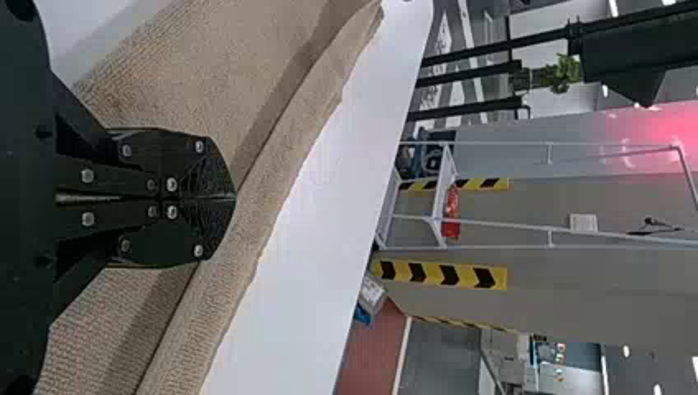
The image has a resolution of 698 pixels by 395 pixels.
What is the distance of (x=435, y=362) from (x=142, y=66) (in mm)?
3762

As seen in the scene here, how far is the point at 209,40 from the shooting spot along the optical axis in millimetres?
225

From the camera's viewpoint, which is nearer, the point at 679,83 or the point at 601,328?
the point at 601,328

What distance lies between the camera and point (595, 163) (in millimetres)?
2006

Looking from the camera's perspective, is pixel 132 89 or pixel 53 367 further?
pixel 132 89

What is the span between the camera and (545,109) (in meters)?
8.82

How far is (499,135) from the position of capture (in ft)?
8.01

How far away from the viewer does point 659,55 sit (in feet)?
4.99

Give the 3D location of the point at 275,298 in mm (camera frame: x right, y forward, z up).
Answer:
(-64, 290, -84)

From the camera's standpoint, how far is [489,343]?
19.312 ft

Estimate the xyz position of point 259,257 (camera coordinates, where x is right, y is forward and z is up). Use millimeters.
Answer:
(-69, 260, -45)

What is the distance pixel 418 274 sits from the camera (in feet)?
6.88

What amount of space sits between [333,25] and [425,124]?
295.7cm

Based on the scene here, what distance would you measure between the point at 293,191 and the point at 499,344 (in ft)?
21.71

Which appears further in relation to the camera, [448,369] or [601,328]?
[448,369]

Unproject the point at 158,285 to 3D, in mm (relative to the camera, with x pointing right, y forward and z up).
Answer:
(-107, 194, -49)

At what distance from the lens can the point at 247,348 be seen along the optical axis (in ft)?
0.86

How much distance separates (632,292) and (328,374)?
180.7 centimetres

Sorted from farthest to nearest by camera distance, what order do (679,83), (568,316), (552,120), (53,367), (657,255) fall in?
(679,83) > (552,120) > (568,316) > (657,255) > (53,367)

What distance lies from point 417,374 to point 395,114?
2.96m

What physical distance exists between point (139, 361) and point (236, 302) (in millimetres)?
62

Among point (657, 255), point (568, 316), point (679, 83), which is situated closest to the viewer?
point (657, 255)

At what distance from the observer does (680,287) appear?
1.52 metres
